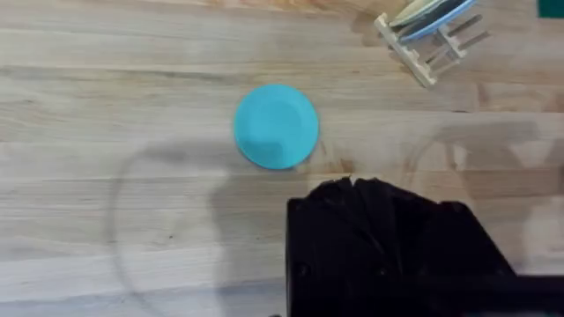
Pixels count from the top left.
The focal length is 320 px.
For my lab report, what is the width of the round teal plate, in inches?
4.6 in.

